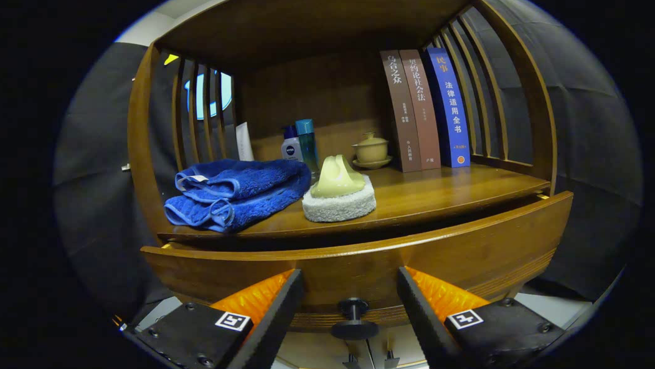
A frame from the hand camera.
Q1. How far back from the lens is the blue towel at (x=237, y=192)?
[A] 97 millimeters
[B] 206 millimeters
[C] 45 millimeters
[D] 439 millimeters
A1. B

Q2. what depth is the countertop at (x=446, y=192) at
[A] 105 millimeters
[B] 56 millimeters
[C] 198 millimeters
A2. C

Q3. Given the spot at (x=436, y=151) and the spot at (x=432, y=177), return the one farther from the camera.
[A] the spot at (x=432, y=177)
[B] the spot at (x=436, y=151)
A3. B

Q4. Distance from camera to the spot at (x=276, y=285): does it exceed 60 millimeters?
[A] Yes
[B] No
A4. A

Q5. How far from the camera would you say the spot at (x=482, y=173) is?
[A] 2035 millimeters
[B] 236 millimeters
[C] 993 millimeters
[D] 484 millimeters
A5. B

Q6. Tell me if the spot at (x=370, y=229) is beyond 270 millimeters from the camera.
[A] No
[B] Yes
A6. A

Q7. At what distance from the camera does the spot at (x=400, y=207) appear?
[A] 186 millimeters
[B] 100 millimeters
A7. A

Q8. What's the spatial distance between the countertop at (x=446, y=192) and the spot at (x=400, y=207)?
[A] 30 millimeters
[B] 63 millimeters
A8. B

